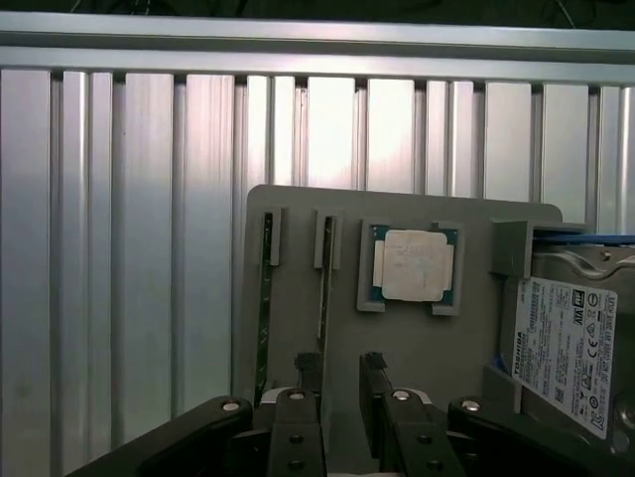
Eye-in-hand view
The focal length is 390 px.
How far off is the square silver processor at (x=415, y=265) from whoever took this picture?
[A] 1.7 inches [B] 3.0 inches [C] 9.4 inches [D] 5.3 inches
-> [C] 9.4 inches
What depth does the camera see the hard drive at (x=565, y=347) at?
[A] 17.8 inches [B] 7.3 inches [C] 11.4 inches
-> [B] 7.3 inches
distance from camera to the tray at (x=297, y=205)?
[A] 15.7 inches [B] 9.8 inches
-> [B] 9.8 inches
